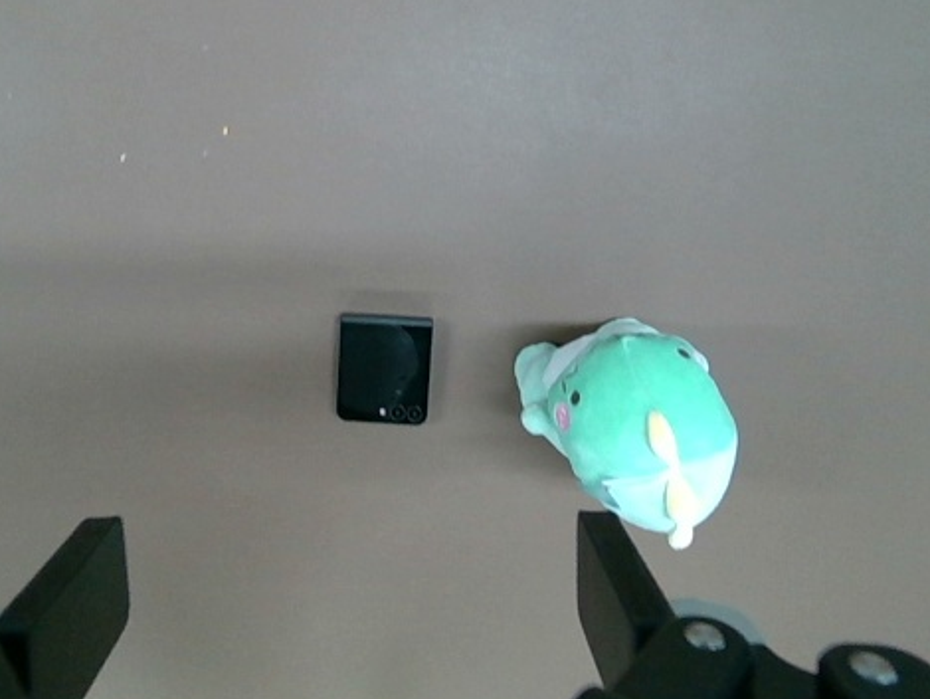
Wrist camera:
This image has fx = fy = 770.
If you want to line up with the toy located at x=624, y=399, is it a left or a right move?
right
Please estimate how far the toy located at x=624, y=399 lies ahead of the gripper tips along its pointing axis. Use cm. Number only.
24.9
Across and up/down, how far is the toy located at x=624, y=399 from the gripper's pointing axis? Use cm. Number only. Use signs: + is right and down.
(13.5, 5.2)
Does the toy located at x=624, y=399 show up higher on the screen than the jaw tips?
yes
